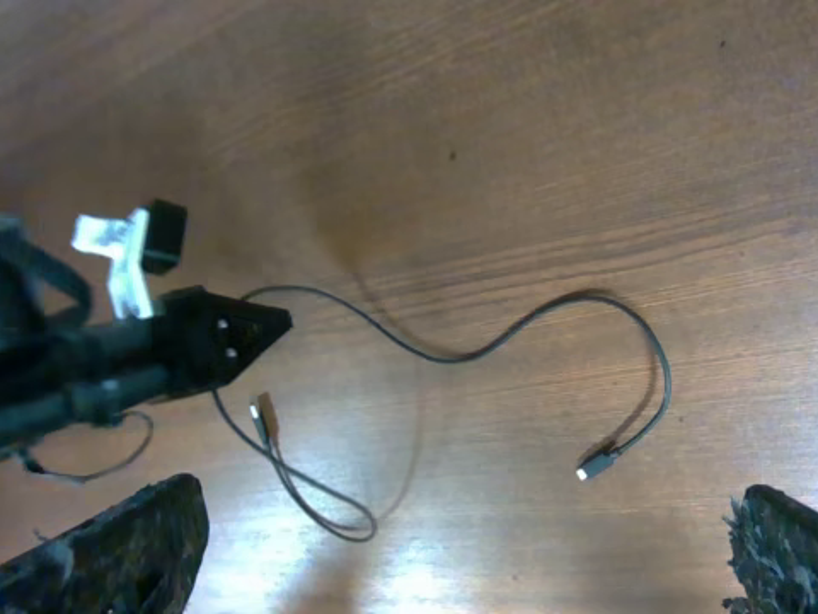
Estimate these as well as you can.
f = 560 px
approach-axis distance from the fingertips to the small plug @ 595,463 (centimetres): 25
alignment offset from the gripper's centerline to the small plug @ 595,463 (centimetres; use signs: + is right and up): 9, -20
